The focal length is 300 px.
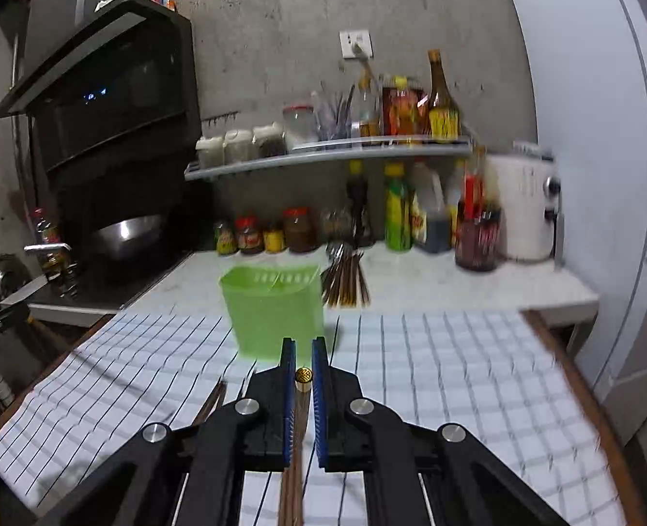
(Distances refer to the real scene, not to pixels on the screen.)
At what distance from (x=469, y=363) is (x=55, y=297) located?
122.0cm

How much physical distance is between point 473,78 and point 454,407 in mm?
876

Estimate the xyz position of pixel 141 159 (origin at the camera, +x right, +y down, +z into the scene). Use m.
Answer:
(-0.633, -0.374, 0.867)

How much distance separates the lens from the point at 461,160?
73.6 cm

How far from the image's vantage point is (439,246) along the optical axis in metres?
0.79

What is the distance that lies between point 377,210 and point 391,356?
0.53 metres

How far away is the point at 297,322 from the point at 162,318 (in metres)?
0.38

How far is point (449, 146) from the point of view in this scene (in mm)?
675

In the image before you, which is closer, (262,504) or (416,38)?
(262,504)

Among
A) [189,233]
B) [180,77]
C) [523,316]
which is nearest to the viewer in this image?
[523,316]

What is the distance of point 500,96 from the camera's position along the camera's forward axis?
0.69 metres

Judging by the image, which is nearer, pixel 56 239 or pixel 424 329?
pixel 424 329

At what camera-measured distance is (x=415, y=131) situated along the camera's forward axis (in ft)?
2.27

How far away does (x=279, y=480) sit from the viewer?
0.25m

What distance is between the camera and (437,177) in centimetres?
74.0

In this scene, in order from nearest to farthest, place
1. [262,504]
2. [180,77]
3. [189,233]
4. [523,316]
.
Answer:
[262,504], [523,316], [180,77], [189,233]

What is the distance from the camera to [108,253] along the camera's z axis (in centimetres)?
72.4

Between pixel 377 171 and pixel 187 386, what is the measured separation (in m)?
0.72

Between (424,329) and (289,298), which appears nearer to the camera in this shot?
(289,298)

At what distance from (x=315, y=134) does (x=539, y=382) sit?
2.458 ft

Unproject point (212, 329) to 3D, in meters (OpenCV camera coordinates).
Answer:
(-0.214, 0.129, 0.541)

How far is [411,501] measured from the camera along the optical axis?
3.7 cm

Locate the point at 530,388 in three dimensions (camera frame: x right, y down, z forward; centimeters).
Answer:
(29.1, 16.9, 31.4)
